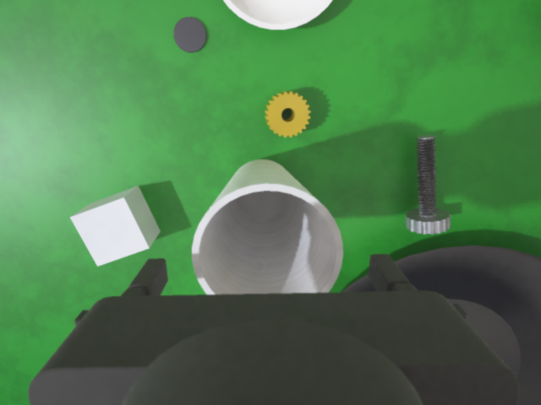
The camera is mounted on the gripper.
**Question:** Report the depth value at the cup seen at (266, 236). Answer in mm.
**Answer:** 234 millimetres.

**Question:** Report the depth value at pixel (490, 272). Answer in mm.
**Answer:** 269 millimetres.

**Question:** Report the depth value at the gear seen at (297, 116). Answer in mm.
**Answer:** 224 millimetres.

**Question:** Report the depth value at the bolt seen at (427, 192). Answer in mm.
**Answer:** 244 millimetres.

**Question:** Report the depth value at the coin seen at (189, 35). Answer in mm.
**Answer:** 223 millimetres.

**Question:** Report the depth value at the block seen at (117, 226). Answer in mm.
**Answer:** 229 millimetres.

